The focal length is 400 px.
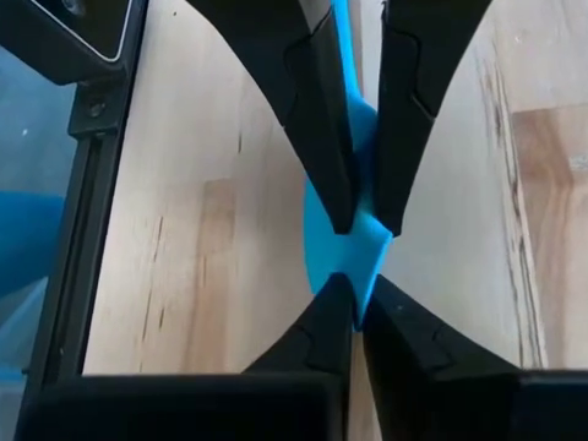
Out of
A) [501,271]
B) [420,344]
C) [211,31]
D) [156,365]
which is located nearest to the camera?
[420,344]

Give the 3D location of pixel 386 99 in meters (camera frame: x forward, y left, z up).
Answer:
(0.076, -0.018, 0.023)

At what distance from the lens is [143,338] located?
0.449 feet

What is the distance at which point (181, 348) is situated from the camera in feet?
0.430

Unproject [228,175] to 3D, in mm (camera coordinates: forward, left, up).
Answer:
(144, 23, 16)

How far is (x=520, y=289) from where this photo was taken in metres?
0.103

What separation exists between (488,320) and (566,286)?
2.2cm

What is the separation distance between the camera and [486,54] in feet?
0.409

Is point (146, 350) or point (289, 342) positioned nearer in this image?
point (289, 342)

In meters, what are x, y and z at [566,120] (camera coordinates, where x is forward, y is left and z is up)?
(0.111, -0.081, 0.030)

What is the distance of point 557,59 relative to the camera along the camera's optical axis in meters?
0.117

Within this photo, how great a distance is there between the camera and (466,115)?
121mm

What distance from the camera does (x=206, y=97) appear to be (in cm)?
15.8

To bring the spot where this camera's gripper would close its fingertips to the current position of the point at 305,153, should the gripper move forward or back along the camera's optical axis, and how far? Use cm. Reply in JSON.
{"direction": "back", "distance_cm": 2.2}

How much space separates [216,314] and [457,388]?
96 millimetres

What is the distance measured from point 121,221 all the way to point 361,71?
0.105 metres

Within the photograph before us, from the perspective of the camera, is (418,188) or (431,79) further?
(418,188)

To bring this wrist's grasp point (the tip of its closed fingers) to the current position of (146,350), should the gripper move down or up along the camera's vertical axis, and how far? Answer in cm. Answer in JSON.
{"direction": "down", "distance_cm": 2.5}

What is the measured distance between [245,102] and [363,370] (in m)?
0.103

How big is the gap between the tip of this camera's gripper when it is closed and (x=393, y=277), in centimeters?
1.4

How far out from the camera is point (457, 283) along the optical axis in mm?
109

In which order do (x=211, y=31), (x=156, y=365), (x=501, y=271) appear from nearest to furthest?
(x=501, y=271)
(x=156, y=365)
(x=211, y=31)

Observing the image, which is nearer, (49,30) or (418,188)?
(418,188)

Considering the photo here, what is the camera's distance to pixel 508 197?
0.110 meters

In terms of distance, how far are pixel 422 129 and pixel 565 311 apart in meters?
0.065

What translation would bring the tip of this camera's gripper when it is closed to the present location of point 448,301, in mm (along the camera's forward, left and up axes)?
(0, -25, -4)
